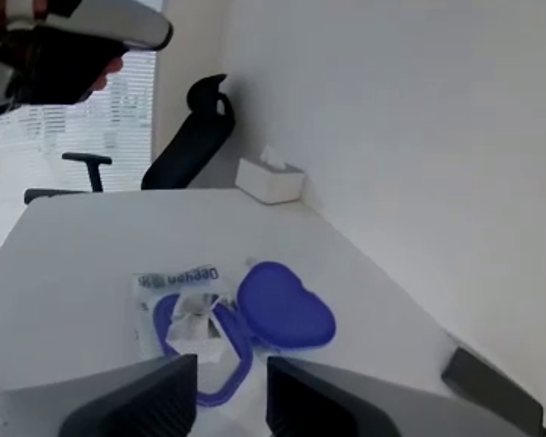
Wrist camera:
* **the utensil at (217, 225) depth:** Not in this picture
* **depth of point (216, 377):** 5 inches
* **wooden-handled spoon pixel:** Not in the image
* **more distant: point (276, 258) or point (210, 273):** Point (276, 258)
